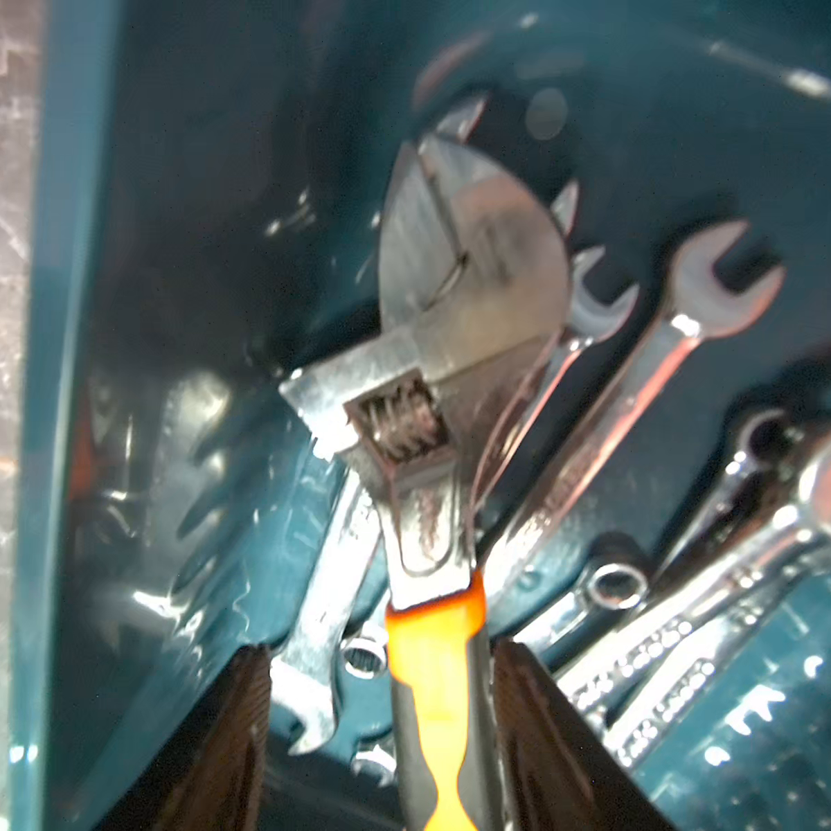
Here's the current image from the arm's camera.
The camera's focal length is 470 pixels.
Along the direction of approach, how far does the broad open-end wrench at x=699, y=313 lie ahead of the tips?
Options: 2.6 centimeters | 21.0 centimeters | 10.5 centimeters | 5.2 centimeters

2.6 centimeters

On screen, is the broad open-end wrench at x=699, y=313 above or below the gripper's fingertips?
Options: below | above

above

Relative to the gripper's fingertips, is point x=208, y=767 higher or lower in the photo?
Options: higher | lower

lower

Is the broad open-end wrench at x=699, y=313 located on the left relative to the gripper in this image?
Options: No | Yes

No

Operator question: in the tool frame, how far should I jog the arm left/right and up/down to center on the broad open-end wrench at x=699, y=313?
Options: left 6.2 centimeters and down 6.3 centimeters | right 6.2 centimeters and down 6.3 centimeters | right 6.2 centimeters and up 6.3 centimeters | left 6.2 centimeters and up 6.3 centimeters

right 6.2 centimeters and up 6.3 centimeters

